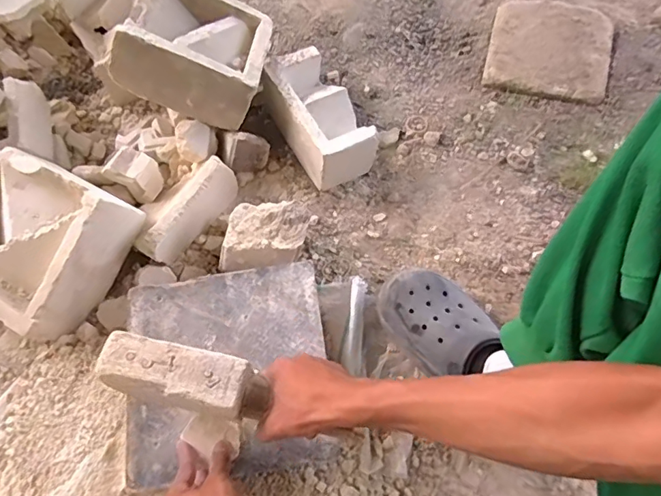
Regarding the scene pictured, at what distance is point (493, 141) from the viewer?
0.826 meters

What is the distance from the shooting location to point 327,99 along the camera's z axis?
75.4 cm

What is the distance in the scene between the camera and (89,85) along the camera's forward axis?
2.866 feet

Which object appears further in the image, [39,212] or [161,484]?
[39,212]

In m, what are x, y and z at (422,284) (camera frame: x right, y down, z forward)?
(0.122, 0.048, 0.647)

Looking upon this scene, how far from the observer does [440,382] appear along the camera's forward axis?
0.402m

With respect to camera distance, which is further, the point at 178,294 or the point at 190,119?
the point at 190,119

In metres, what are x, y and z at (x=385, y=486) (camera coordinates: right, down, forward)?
(0.069, 0.299, 0.611)

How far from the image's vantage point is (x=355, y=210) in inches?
30.78

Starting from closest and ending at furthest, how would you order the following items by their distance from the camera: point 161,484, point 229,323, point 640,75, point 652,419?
point 652,419 < point 161,484 < point 229,323 < point 640,75

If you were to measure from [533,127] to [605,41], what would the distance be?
0.649 feet

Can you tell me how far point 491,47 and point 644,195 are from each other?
2.071 ft

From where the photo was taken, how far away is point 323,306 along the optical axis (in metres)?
0.703

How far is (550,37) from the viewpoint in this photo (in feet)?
2.753

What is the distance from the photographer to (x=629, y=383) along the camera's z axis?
32.0 cm

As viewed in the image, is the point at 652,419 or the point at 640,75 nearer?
the point at 652,419

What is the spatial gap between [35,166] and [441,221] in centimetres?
57.8

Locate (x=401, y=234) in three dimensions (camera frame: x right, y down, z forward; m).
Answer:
(0.111, -0.022, 0.764)

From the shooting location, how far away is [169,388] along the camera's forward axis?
447 millimetres

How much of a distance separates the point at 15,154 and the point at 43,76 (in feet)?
0.933

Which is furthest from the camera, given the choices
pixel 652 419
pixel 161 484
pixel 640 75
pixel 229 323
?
pixel 640 75

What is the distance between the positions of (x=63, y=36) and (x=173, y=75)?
339mm

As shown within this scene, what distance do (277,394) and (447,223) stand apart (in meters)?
0.418
